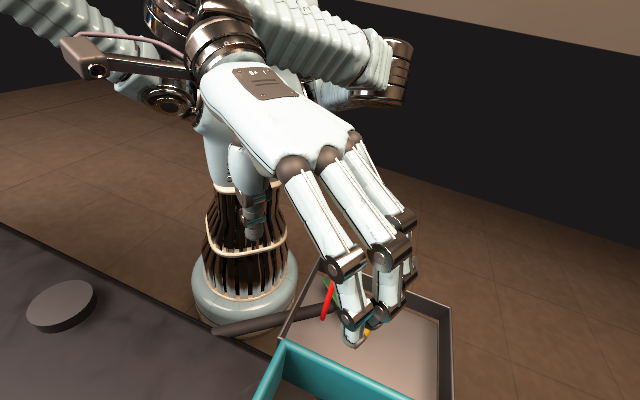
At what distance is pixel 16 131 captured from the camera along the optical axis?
2.165 m

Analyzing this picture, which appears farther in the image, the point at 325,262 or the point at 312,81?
the point at 312,81

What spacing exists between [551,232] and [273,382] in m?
2.735

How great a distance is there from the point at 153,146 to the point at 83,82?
1.834 m

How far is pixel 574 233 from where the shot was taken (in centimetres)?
225.1

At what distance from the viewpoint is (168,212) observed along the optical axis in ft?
5.652

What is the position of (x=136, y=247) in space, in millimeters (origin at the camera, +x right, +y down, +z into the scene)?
(-1011, 262, 1479)

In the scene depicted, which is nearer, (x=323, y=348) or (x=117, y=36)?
(x=117, y=36)

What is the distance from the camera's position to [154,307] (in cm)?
44.1

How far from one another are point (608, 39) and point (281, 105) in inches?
43.36

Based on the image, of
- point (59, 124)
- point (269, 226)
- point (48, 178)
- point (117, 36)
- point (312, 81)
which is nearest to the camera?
point (117, 36)

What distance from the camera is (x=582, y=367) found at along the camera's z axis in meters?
1.331

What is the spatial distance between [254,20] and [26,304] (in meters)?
0.539

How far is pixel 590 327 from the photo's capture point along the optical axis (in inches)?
60.12

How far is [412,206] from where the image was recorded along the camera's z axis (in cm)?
219.6

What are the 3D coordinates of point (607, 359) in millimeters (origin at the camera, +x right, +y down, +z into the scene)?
(1484, 824, 1386)

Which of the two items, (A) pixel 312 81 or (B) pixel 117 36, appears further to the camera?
(A) pixel 312 81

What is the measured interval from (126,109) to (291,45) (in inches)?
128.82

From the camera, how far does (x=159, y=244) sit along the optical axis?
151.8cm

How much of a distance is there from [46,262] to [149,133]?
2377mm

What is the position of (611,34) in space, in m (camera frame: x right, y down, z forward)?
(0.819, -0.465, 0.754)

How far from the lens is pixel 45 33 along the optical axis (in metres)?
0.392

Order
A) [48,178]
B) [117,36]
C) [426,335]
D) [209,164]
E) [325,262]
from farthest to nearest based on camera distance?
[48,178]
[209,164]
[426,335]
[117,36]
[325,262]
